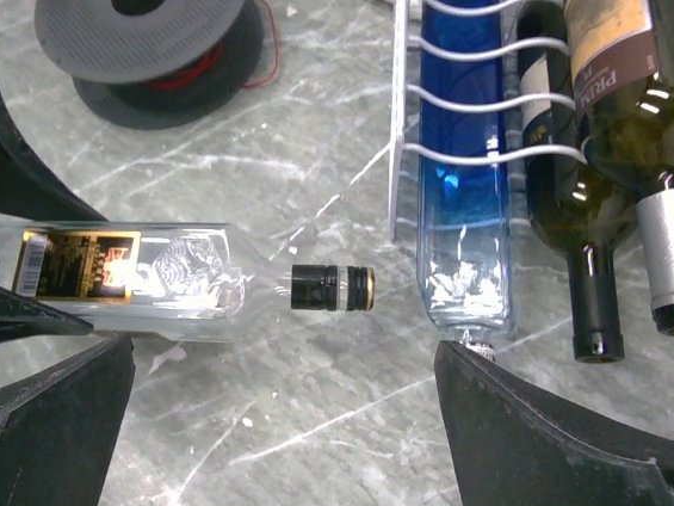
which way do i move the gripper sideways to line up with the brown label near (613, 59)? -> right
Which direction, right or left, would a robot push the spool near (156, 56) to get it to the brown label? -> right
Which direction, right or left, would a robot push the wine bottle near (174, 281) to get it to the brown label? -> right
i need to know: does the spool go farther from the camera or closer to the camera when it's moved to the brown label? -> closer
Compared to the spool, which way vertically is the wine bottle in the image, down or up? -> down
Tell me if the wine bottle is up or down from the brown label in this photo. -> down
